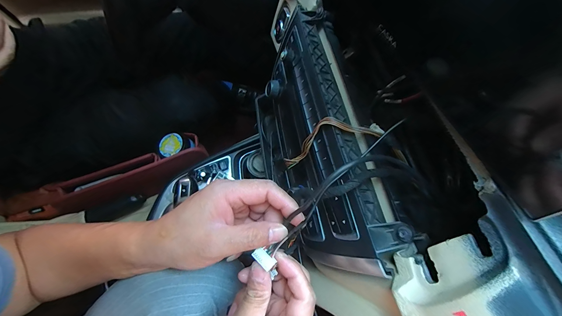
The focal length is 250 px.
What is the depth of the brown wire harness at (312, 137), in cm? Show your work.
Edges: (286, 166), (383, 132)
Physical span ≈ 10.8 cm
Apparent span = √((383 - 286)² + (166 - 132)²) = 103 px
Depth = focal length · physical span / apparent span = 250 · 10.8 / 103 = 26.2 cm
